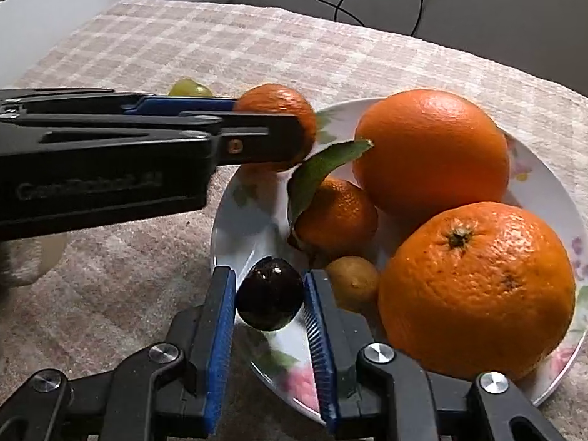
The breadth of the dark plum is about 0.8 inches.
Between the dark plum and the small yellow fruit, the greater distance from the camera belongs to the small yellow fruit.
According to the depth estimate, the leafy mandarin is 6.0 inches from the camera.
